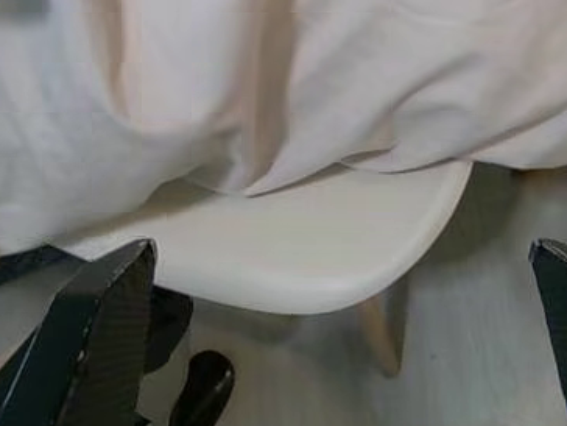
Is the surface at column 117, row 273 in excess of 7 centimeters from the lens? Yes.
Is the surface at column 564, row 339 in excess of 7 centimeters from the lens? Yes.
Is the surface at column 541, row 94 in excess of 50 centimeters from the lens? No.
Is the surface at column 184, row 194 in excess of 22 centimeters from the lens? Yes.
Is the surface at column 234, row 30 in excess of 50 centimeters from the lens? No.
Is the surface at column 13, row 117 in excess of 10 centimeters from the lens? Yes.
